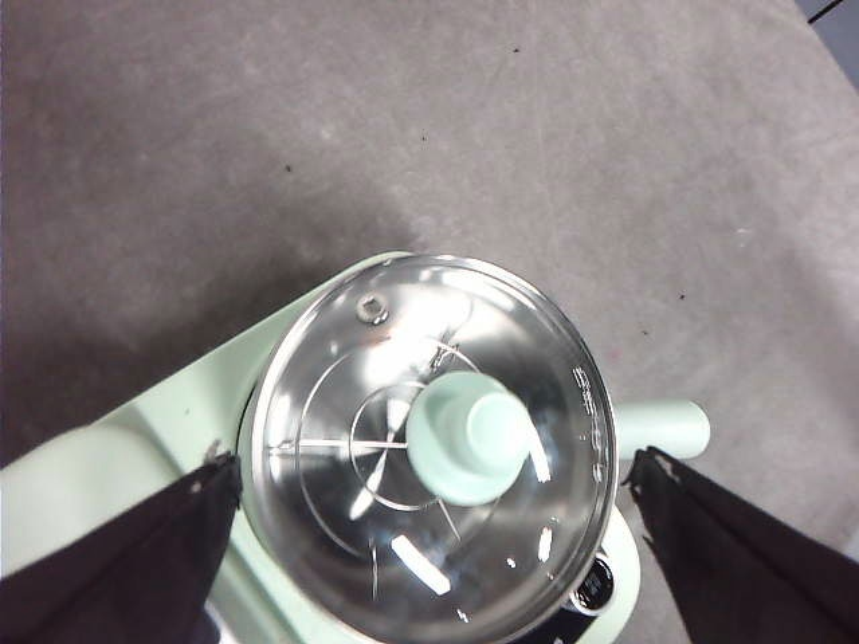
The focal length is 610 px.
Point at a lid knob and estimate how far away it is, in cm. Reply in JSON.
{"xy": [470, 430], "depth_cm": 20.7}
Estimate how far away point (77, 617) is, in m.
0.076
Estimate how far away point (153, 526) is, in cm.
9.2
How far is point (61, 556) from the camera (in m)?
0.084
